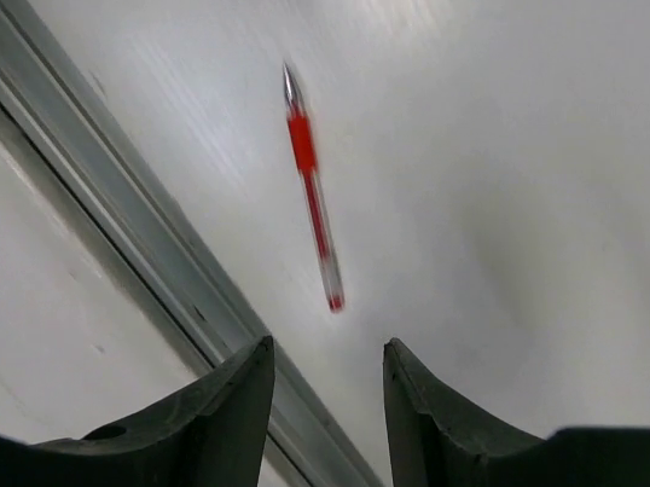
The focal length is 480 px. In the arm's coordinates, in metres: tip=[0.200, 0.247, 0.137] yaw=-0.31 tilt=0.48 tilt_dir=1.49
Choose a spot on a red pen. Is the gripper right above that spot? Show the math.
Red pen: pixel (299, 121)
Spot straight below the gripper: (364, 230)
Gap right in the picture: about -0.034 m
Gap up in the picture: about 0.058 m
Picture right, in the arm's axes = (cos(yaw), sin(yaw)) = (cos(-0.31), sin(-0.31)) = (0.952, -0.305)
Picture up, in the arm's axes = (-sin(yaw), cos(yaw)) = (0.305, 0.952)
Move = gap right * picture right + gap up * picture up = -0.034 * (0.952, -0.305) + 0.058 * (0.305, 0.952) = (-0.015, 0.066) m
Target = tip + move = (0.200, 0.247) + (-0.015, 0.066) = (0.185, 0.313) m
Length of the move = sqrt((-0.015)^2 + 0.066^2) = 0.068 m
Lined up (within 0.02 m)? 0.068 >= 0.02, so no
